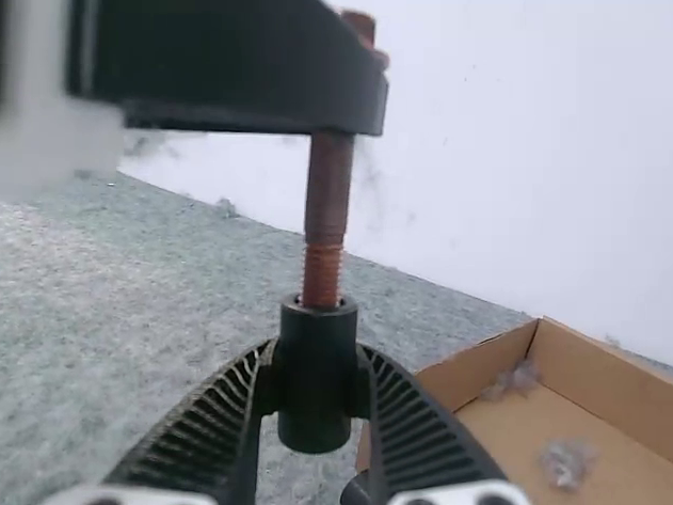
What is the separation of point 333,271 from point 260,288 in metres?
0.337

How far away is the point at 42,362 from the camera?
30.2 centimetres

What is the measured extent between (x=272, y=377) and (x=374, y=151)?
1.428ft

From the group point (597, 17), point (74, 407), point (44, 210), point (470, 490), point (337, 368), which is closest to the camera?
point (470, 490)

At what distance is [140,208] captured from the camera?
58.9 centimetres

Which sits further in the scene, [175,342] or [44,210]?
[44,210]

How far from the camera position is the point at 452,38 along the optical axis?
455 millimetres

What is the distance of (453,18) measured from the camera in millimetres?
449

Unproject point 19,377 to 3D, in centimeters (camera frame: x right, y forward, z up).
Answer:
(-18.8, 28.6, -7.4)

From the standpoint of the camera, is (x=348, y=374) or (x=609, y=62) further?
(x=609, y=62)

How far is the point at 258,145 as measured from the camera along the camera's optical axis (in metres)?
0.596

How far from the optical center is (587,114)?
1.378ft

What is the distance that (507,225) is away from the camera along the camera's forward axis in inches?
19.01

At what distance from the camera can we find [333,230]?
11.9cm

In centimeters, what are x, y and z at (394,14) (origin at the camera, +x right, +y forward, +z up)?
(5.7, 47.5, 23.4)

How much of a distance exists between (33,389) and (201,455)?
0.246 meters

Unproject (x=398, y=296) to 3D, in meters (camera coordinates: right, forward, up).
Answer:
(0.063, 0.492, -0.045)

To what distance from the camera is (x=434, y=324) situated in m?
0.448

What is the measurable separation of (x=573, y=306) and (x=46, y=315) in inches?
18.06

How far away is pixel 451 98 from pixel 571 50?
108 millimetres

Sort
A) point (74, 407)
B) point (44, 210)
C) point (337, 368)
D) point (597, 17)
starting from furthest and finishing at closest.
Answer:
point (44, 210), point (597, 17), point (74, 407), point (337, 368)

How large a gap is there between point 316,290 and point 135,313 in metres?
0.304
